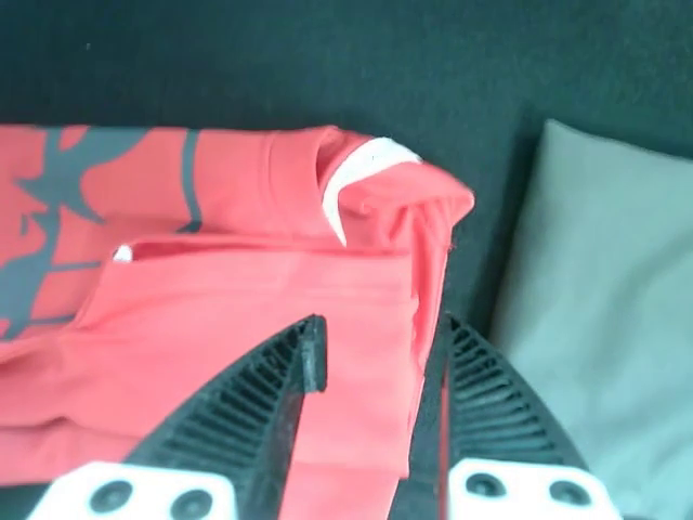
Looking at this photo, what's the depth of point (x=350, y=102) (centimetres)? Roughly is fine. 20 cm
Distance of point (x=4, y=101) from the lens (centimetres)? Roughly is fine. 19 cm
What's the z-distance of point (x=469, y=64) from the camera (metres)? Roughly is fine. 0.20 m
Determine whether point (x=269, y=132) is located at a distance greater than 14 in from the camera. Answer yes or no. no
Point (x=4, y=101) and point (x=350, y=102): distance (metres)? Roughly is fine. 0.13 m
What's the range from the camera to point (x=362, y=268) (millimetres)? 188 mm
